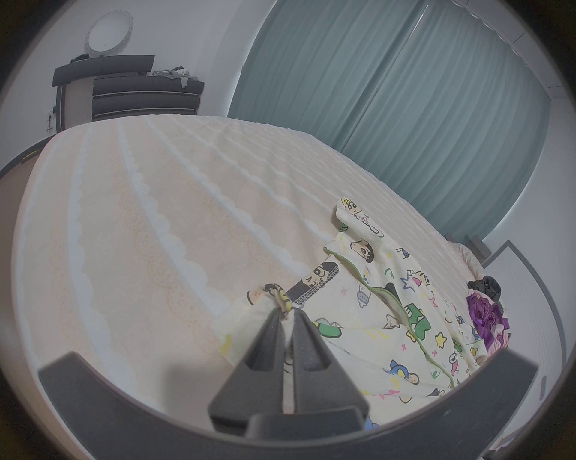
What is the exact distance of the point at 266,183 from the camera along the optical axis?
240mm

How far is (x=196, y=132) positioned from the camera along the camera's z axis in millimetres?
295

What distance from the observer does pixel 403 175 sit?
3.650 ft

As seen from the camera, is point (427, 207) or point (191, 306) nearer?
point (191, 306)

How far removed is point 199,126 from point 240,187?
300mm

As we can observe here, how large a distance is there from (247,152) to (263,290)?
29.2 cm

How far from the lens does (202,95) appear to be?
1307 mm

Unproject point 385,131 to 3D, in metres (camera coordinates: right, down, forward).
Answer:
(0.830, -0.832, 1.049)

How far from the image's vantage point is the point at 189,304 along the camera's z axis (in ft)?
0.28

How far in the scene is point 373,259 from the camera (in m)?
0.20

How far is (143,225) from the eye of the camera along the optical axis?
104 millimetres

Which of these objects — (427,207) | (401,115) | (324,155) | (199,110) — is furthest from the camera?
(199,110)

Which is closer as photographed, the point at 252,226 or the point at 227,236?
the point at 227,236

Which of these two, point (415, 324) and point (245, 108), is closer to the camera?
point (415, 324)

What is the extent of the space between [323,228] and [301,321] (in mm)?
154

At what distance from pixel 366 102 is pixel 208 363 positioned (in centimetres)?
166.7

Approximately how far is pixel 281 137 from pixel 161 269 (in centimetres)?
66.3

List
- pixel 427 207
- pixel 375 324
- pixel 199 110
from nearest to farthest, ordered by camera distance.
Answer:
1. pixel 375 324
2. pixel 427 207
3. pixel 199 110

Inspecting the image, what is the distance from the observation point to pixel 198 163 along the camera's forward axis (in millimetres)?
203

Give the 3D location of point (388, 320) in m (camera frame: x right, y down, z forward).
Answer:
(0.108, 0.097, 0.133)

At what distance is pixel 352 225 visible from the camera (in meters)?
0.21

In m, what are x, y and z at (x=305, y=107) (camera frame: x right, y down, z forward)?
(0.176, -1.192, 1.276)

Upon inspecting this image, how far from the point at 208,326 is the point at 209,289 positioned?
1.02 inches
